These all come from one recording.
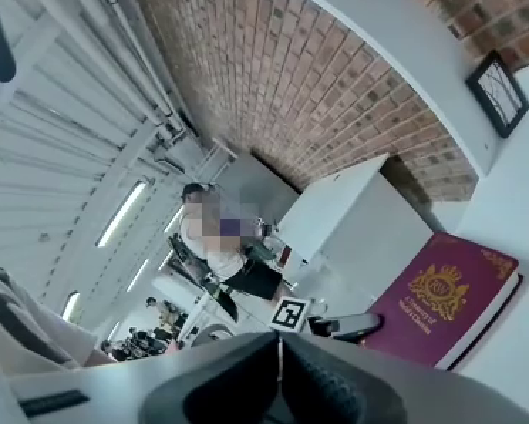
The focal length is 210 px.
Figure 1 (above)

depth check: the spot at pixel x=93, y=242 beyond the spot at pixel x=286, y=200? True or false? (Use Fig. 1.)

true

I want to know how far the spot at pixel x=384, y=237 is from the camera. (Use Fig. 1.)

~0.88 m

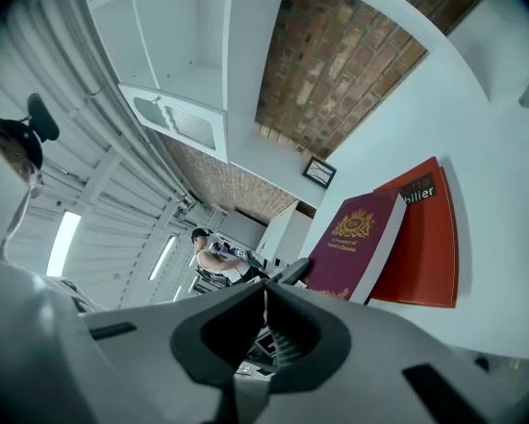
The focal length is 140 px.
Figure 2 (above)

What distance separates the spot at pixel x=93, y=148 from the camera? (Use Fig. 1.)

~2.20 m

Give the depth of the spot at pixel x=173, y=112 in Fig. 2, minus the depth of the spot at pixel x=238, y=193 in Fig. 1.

-1.91 m

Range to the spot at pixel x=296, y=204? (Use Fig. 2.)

~1.29 m

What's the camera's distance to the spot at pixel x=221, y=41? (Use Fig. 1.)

~1.04 m

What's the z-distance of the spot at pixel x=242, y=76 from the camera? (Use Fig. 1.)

~1.22 m

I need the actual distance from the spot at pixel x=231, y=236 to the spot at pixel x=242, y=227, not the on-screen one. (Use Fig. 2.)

~0.26 m

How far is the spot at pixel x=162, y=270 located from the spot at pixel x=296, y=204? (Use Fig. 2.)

~4.31 m

